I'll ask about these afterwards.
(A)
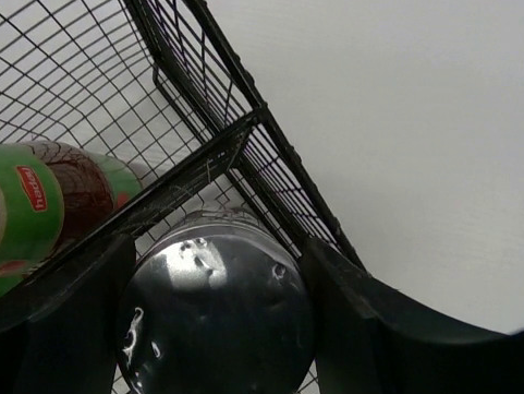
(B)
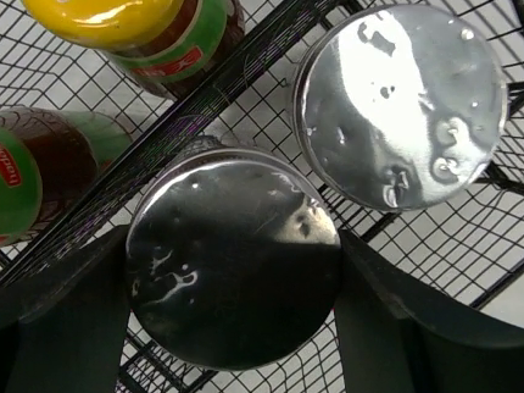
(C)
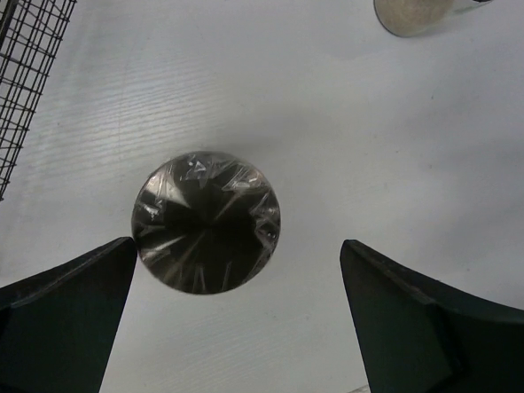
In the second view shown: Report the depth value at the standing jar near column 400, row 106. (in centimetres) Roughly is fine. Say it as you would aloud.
thirteen centimetres
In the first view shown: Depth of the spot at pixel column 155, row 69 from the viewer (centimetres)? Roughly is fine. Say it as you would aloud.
twenty-nine centimetres
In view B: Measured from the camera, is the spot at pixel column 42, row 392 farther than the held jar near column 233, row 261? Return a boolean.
false
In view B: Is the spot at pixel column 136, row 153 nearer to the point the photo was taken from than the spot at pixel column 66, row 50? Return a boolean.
true
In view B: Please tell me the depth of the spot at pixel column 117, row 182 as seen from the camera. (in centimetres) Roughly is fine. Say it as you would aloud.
fourteen centimetres
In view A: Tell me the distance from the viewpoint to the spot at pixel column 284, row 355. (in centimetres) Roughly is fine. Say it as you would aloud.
eleven centimetres
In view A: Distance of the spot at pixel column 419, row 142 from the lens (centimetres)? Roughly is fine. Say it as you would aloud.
thirty-two centimetres
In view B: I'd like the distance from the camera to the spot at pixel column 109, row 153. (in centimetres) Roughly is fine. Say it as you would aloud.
twenty-one centimetres
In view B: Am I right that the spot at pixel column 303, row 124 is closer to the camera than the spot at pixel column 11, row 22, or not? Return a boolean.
true
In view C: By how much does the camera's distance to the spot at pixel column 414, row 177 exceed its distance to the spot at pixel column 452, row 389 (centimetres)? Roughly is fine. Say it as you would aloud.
twenty-eight centimetres
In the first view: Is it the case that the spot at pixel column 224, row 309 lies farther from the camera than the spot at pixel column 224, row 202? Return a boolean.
false
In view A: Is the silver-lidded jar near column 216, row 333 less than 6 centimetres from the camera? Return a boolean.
false
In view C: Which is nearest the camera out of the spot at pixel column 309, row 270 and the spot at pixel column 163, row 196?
the spot at pixel column 163, row 196
